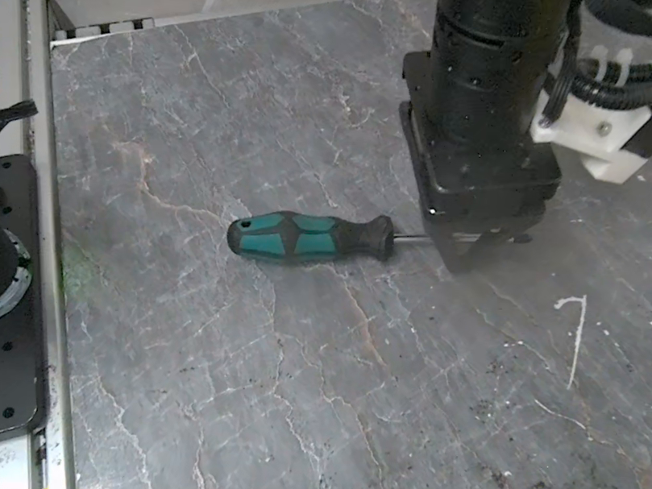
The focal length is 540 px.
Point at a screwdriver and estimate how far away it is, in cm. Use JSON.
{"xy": [291, 238], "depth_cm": 34.8}
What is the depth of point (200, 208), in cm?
38.8
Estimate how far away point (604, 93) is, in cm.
24.4
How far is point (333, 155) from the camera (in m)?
0.421
